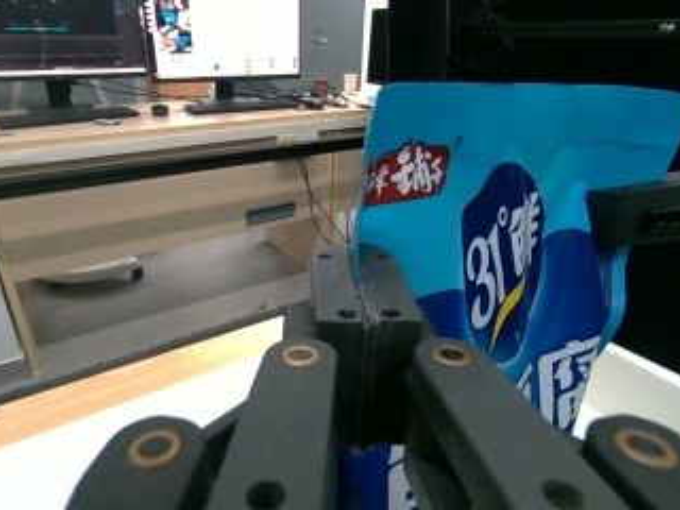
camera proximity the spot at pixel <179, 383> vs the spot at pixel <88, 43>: the spot at pixel <179, 383>
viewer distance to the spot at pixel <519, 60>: 1463 mm
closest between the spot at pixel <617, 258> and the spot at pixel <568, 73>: the spot at pixel <617, 258>
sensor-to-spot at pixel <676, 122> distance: 182 mm
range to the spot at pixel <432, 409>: 67 mm
